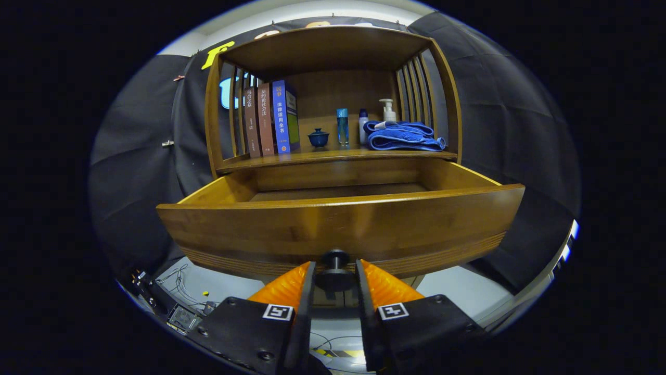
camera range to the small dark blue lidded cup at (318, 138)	54 centimetres
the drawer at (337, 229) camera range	14 centimetres
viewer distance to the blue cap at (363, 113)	54 centimetres
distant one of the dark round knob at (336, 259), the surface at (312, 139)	The surface at (312, 139)
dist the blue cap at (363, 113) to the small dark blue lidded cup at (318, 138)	19 centimetres
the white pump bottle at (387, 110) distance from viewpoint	49 centimetres
